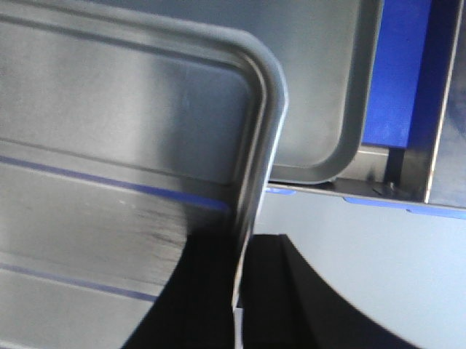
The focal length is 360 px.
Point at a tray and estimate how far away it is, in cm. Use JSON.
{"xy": [141, 120], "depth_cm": 11.5}
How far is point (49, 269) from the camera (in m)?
0.14
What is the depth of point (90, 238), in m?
0.13
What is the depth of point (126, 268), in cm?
13.3
